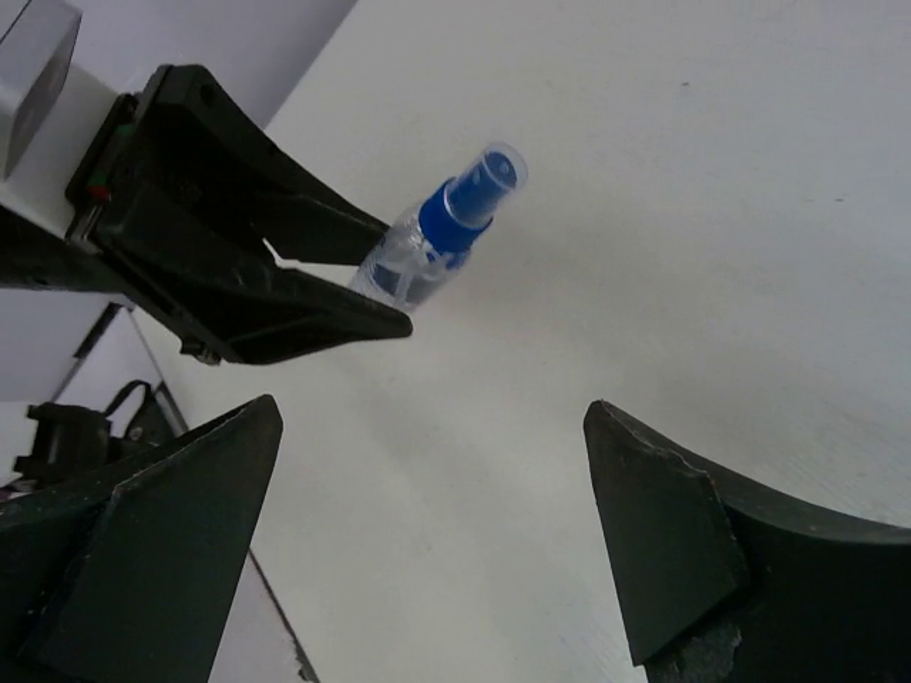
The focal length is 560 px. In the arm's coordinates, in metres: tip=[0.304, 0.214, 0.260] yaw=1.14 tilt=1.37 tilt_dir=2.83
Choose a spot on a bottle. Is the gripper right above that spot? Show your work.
Bottle: at (424, 248)
Where the gripper would land: (645, 526)
Gap right in the picture ≈ -0.014 m
Gap up in the picture ≈ 0.065 m
Picture right, in the arm's axes = (cos(yaw), sin(yaw)) = (cos(1.14), sin(1.14)) = (0.418, 0.909)
Picture up, in the arm's axes = (-sin(yaw), cos(yaw)) = (-0.909, 0.418)
Move = gap right * picture right + gap up * picture up = -0.014 * (0.418, 0.909) + 0.065 * (-0.909, 0.418) = (-0.065, 0.014) m
New position = tip + move = (0.304, 0.214) + (-0.065, 0.014) = (0.239, 0.228) m
Distance to move = sqrt((-0.065)^2 + 0.014^2) = 0.066 m
Lined up (within 0.02 m)? 0.066 >= 0.02, so no
